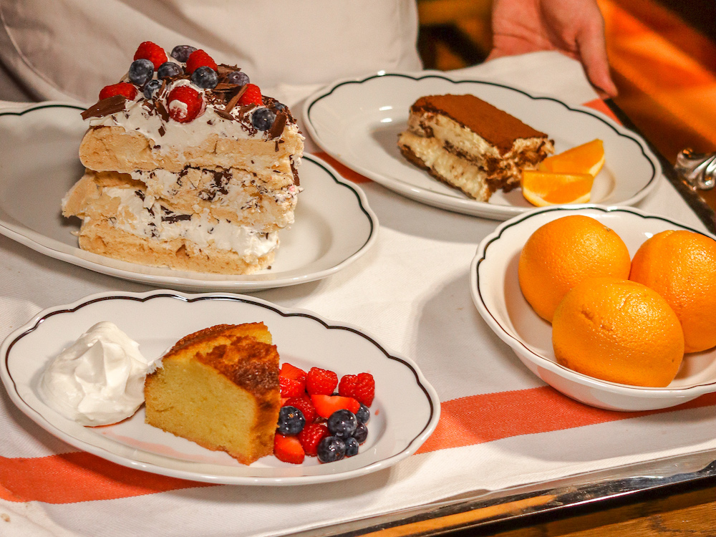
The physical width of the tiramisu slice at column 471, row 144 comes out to 0.068 meters.
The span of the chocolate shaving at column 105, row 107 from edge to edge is 0.010 meters.
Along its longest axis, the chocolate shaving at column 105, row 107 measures 0.027 meters.
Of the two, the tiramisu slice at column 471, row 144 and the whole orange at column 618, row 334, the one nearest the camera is the whole orange.
